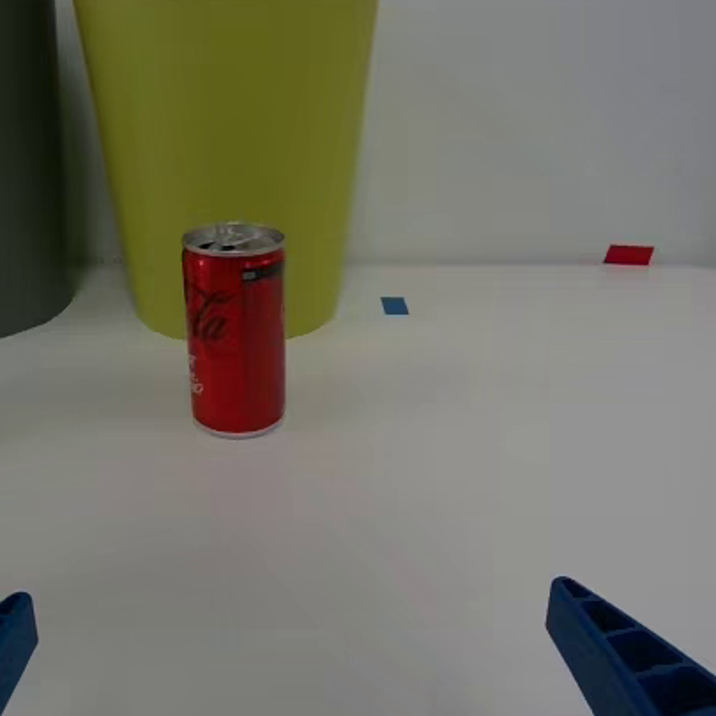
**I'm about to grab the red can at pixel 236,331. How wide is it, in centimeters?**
~5 centimeters

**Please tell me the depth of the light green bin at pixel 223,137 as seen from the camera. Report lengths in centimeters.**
~40 centimeters

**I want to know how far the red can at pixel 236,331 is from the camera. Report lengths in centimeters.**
~34 centimeters

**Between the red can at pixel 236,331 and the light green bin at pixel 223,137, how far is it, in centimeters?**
~13 centimeters

